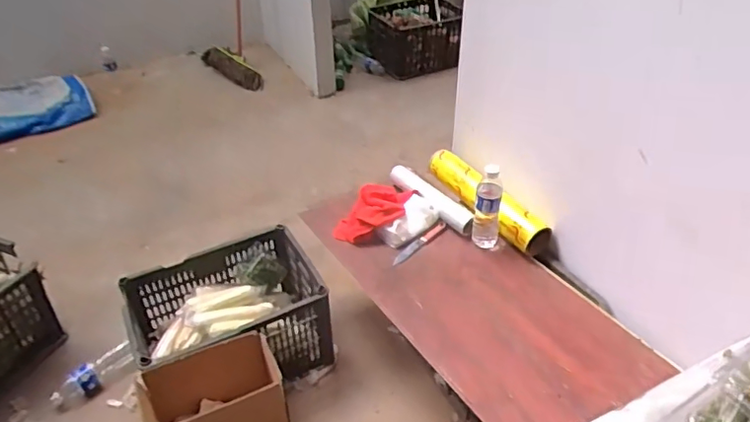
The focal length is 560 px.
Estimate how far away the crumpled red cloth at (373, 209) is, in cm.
146.6
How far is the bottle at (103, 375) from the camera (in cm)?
144.4
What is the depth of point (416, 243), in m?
1.40
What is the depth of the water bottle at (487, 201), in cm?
133.3
